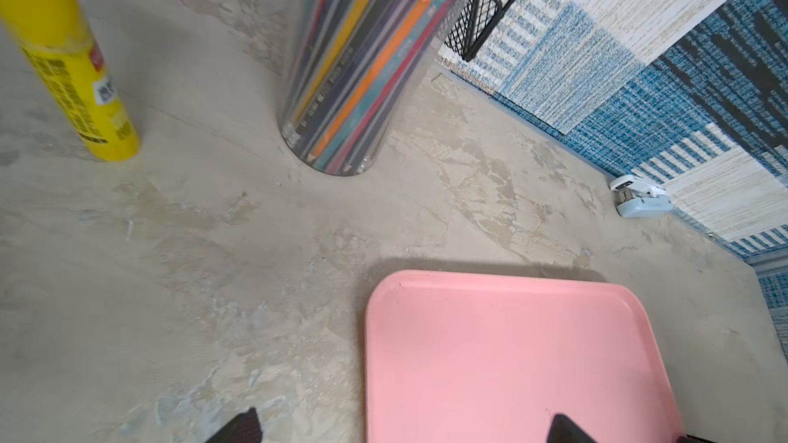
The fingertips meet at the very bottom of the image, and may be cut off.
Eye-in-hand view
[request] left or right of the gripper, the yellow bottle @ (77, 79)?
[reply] My answer: left.
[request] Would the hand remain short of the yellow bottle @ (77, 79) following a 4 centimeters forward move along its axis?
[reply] Yes
